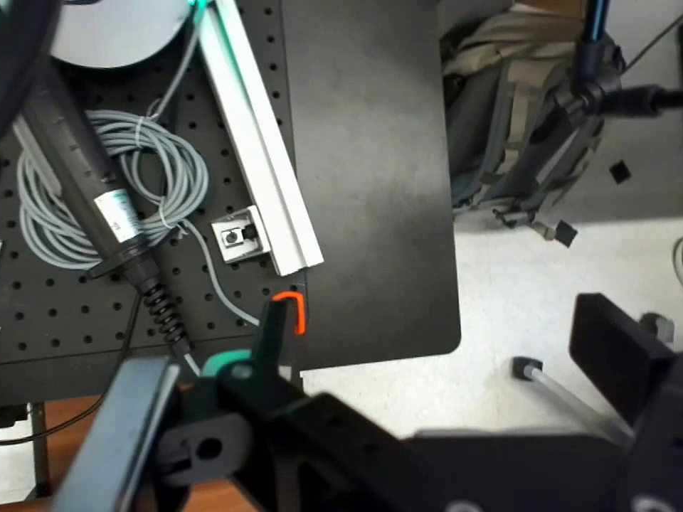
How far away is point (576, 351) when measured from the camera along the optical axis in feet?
0.53

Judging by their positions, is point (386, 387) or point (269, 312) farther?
point (386, 387)

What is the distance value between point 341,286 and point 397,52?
9.20 inches

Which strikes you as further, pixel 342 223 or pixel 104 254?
pixel 342 223

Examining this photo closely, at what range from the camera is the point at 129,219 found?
0.40 meters

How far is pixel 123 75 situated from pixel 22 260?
17.7 centimetres

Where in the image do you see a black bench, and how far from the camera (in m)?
[378, 178], 0.506 m

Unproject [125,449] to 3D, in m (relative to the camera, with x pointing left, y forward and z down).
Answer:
(0.037, 0.089, 0.033)

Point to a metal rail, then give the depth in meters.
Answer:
(265,156), 0.439 meters

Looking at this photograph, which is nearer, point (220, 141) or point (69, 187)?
point (69, 187)

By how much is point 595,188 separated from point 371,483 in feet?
4.93

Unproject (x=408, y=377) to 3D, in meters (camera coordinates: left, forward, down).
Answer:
(-0.165, 1.293, 0.303)

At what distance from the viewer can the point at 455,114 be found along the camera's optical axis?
0.94 m

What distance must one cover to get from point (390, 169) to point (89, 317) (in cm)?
30.2

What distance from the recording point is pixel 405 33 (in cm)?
51.0

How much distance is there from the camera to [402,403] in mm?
1289

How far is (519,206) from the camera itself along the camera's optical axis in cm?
108.8

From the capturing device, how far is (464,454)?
89mm

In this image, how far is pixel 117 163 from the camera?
0.45 meters
